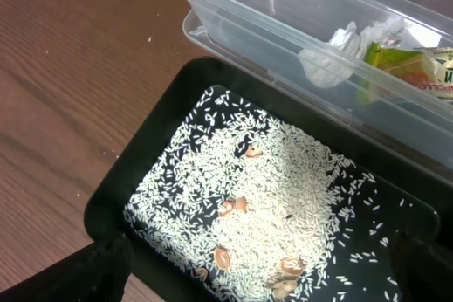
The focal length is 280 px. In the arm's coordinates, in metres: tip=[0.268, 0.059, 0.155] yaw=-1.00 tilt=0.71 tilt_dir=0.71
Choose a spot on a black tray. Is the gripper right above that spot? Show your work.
Black tray: pixel (206, 72)
Where the gripper would land: (276, 228)
Error right in the picture: about -0.066 m
Error up in the picture: about 0.145 m
Picture right, in the arm's axes = (cos(yaw), sin(yaw)) = (cos(-1.00), sin(-1.00)) = (0.540, -0.841)
Picture up, in the arm's axes = (-sin(yaw), cos(yaw)) = (0.841, 0.540)
Move = error right * picture right + error up * picture up = -0.066 * (0.540, -0.841) + 0.145 * (0.841, 0.540) = (0.086, 0.134) m
Target = tip + move = (0.268, 0.059) + (0.086, 0.134) = (0.354, 0.193) m
Length of the move = sqrt(0.086^2 + 0.134^2) = 0.159 m
Lined up (within 0.02 m)? 0.159 >= 0.02, so no
